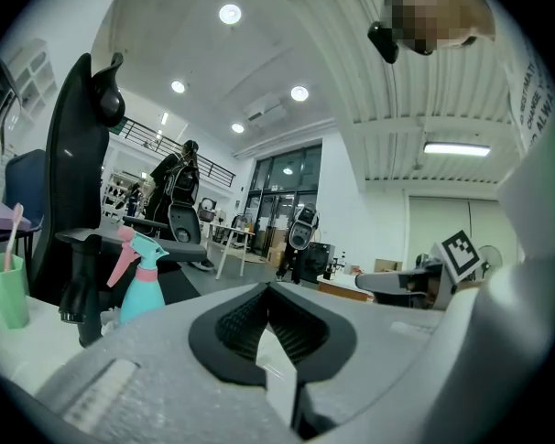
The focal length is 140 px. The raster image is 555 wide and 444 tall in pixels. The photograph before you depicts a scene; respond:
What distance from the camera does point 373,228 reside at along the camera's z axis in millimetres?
2955

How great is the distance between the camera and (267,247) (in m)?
4.77

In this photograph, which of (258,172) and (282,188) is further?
(258,172)

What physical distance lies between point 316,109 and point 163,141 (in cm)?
552.2

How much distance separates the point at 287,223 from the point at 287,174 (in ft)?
6.22

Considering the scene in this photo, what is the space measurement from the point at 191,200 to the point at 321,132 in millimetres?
4739

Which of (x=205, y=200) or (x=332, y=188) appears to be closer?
(x=205, y=200)

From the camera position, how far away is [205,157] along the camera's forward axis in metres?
5.16

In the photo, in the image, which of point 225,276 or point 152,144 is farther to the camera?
point 152,144

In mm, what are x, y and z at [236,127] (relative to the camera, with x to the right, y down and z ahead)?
(-1603, -3798, 4718)

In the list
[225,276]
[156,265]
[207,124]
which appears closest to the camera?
[156,265]

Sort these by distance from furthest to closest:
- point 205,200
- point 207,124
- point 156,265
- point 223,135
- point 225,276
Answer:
1. point 223,135
2. point 207,124
3. point 205,200
4. point 225,276
5. point 156,265

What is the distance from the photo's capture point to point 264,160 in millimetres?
5883

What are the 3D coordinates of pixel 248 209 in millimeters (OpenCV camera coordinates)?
(-1222, -543, 5745)

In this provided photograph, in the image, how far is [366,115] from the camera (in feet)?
4.86

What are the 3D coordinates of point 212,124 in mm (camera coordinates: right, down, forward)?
(-2737, -4117, 4708)

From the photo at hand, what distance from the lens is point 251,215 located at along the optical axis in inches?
218.62

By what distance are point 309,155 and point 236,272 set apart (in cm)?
447.3

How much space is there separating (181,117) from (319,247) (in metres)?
6.88

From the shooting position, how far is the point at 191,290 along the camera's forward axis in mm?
414

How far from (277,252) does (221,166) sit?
15.517 feet

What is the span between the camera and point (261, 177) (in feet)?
18.86

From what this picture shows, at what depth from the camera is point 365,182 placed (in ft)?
10.52
